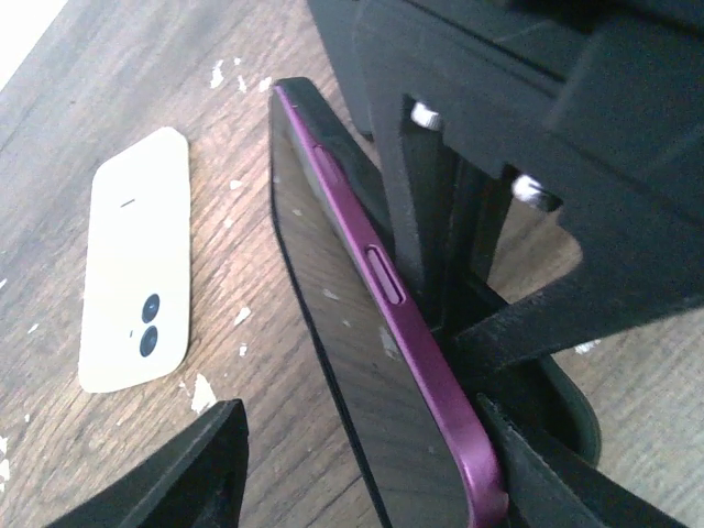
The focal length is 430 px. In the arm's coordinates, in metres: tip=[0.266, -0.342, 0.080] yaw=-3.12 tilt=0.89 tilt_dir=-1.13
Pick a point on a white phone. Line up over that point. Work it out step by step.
White phone: pixel (138, 263)
Spot straight below the gripper: (379, 424)
Gap right in the image: about -0.162 m
Gap up in the image: about 0.085 m
Image right, in the arm's axes = (cos(yaw), sin(yaw)) = (cos(-3.12), sin(-3.12)) = (-1.000, -0.022)
Image up, in the arm's axes = (-sin(yaw), cos(yaw)) = (0.022, -1.000)
Move = gap right * image right + gap up * image up = -0.162 * (-1.000, -0.022) + 0.085 * (0.022, -1.000) = (0.164, -0.081) m
Goal = tip + move = (0.266, -0.342) + (0.164, -0.081) = (0.430, -0.423) m
Distance to move = sqrt(0.164^2 + (-0.081)^2) = 0.183 m
Already lined up (within 0.02 m)? 0.183 >= 0.02, so no
